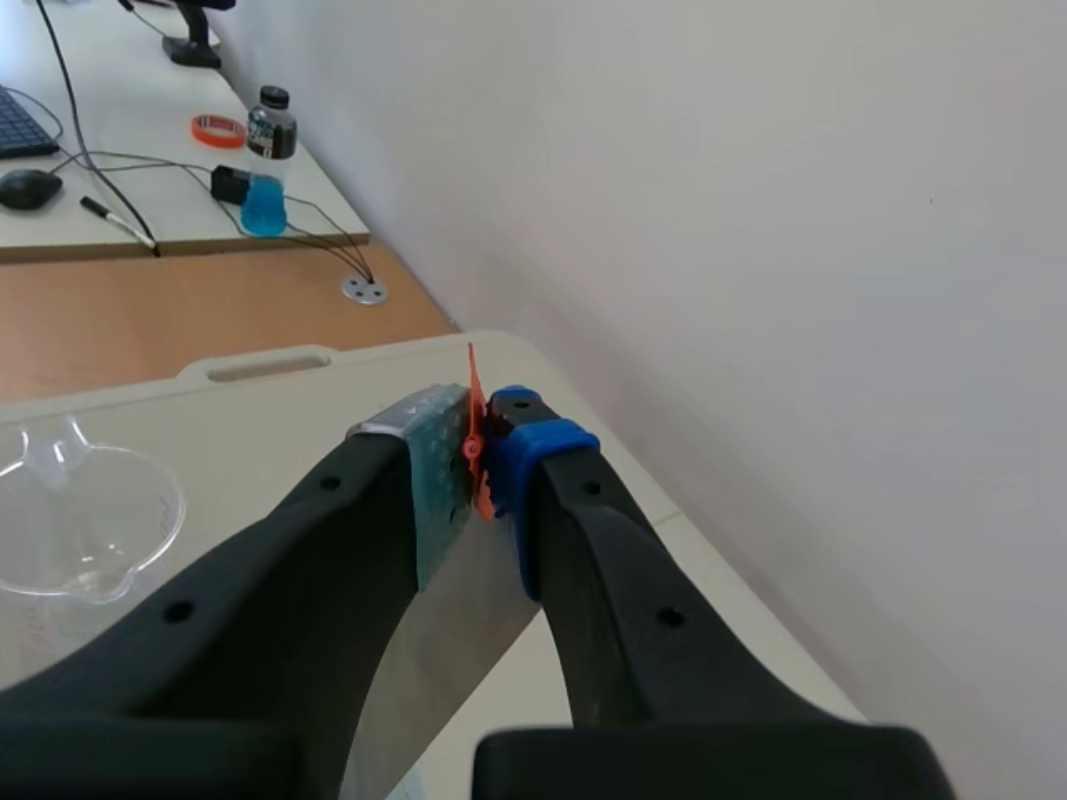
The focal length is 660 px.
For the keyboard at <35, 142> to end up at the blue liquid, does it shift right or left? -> right
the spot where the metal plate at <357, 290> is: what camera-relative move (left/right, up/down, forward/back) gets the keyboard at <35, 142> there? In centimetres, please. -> right: 47.5 / down: 21.8 / forward: 5.1
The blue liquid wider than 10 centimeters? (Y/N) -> N
